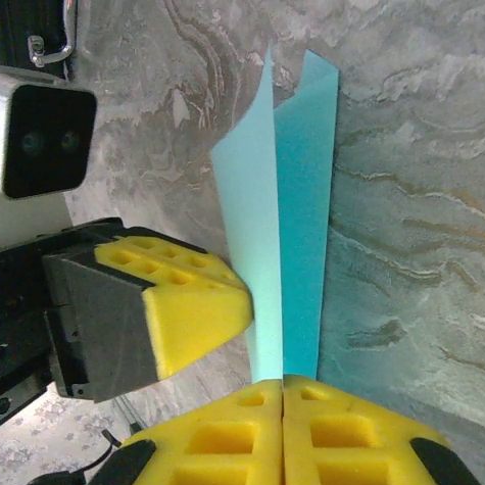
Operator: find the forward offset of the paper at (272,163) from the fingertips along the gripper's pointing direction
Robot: 5.2 cm
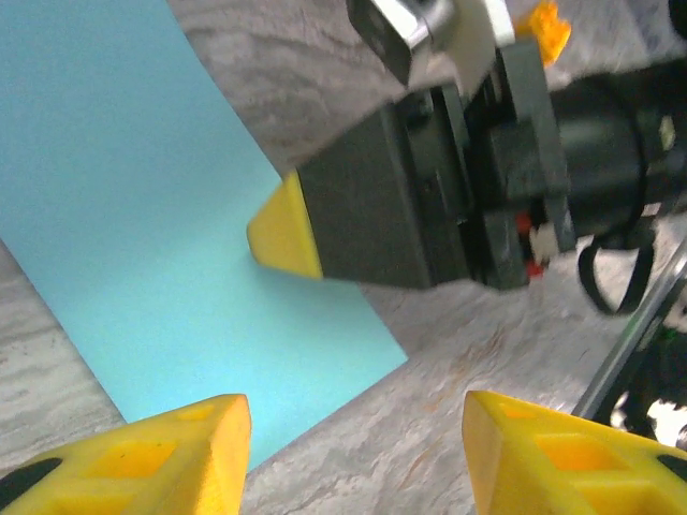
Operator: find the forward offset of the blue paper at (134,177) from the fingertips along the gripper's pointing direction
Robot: 9.4 cm
